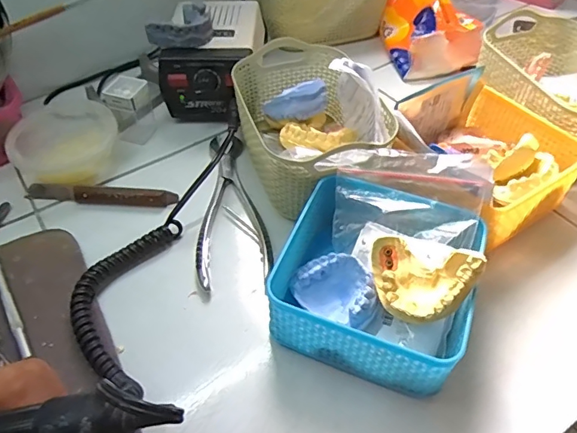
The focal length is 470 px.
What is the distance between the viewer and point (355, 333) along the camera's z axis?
1.005 ft

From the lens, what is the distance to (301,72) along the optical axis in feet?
1.62

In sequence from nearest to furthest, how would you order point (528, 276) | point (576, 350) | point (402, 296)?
point (402, 296), point (576, 350), point (528, 276)

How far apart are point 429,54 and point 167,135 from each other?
324 millimetres

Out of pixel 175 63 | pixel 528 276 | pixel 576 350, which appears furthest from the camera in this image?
pixel 175 63

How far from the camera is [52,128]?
495mm

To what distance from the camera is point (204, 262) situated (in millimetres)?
401

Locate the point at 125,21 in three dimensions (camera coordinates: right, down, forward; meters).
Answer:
(-0.227, -0.273, 0.654)

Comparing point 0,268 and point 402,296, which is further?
point 0,268

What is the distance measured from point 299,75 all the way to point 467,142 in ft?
0.59

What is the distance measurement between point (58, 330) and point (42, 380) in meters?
0.11

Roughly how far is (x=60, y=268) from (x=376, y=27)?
0.49 metres

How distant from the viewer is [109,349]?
34.9 centimetres

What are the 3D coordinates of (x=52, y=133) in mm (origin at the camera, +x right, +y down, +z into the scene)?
(-250, -88, 491)

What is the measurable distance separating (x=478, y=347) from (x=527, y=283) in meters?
0.08

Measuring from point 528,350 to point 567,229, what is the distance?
0.13m

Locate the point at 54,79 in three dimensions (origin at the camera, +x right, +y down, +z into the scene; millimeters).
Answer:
(-318, -185, 630)

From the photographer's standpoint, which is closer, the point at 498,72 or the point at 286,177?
the point at 286,177

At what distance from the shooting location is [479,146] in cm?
43.5

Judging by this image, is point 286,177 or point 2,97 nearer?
point 286,177

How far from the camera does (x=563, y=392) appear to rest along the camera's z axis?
0.34 metres

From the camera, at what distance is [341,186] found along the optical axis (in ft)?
1.26

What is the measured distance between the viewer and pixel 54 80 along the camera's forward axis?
2.073 feet
